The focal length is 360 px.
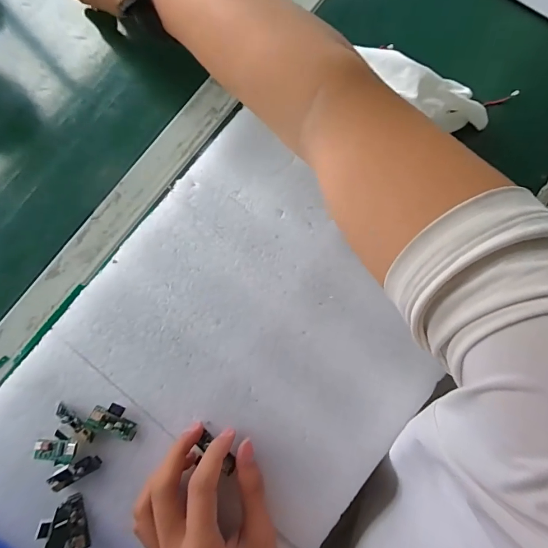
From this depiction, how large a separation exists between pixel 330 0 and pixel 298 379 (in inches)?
15.07

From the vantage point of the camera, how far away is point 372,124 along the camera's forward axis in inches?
7.57

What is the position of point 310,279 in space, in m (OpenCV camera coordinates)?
(0.030, 0.004, 0.303)

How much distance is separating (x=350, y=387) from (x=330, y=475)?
0.231 ft

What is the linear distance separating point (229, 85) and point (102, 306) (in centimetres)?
20.3

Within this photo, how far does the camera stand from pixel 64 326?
0.30 metres

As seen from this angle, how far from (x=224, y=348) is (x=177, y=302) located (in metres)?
0.06

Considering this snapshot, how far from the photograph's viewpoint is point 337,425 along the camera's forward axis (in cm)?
28.7

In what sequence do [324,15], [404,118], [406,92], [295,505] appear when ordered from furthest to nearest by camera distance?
[324,15] → [406,92] → [295,505] → [404,118]

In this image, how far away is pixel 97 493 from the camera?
0.29 metres

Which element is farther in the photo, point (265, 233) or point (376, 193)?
point (265, 233)

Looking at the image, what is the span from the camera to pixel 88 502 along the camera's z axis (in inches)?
11.29

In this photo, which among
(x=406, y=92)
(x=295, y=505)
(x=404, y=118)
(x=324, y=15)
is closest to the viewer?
(x=404, y=118)

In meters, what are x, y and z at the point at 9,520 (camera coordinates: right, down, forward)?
(-0.214, 0.199, 0.293)

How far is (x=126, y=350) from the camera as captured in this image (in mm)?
302

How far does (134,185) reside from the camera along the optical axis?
0.36m

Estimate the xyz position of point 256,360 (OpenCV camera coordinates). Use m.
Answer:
(-0.014, 0.070, 0.296)

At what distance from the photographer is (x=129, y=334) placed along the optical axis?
0.30 meters

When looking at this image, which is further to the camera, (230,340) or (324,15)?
(324,15)

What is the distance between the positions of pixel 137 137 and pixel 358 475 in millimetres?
387

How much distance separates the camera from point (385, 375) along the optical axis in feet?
0.94

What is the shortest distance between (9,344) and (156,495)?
8.30 inches

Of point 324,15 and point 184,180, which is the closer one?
point 184,180
